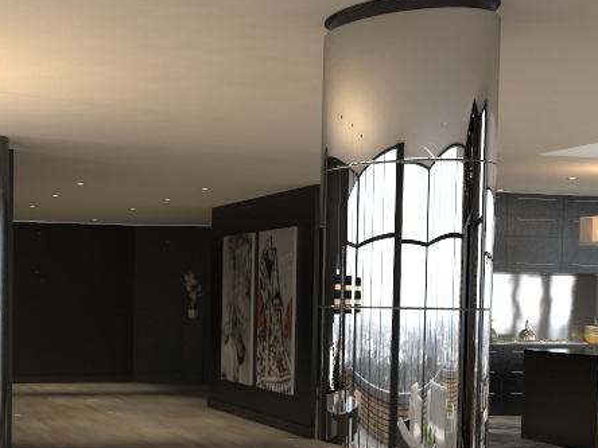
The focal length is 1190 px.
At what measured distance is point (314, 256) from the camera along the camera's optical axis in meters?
12.8

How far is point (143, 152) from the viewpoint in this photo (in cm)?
1019

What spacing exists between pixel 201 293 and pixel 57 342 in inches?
102

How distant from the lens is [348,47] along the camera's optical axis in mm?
5129

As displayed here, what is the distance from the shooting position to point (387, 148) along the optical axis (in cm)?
493

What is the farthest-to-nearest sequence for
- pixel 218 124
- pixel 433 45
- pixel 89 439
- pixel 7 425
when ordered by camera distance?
pixel 89 439 > pixel 7 425 > pixel 218 124 > pixel 433 45

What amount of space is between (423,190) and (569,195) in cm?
948

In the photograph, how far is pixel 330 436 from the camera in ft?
16.7

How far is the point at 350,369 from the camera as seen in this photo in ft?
16.4

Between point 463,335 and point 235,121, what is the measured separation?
392 centimetres

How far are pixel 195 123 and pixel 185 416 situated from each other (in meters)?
7.09

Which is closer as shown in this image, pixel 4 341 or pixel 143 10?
pixel 143 10

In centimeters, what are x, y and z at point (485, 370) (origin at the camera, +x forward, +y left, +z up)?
(489, -75, -60)

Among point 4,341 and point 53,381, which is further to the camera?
point 53,381

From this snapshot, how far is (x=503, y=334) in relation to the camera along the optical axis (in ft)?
47.2

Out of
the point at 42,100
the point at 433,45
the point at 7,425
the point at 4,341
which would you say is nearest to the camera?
the point at 433,45

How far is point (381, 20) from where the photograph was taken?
16.4 feet

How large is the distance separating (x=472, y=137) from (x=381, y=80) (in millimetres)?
438

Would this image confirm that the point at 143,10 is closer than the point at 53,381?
Yes

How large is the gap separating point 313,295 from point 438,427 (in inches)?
316

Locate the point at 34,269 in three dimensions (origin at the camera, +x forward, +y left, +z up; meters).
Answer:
(19.82, 4.46, -0.75)

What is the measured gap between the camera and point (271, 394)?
1387 centimetres

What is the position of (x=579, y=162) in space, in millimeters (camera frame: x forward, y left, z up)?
(10758, -2419, 514)
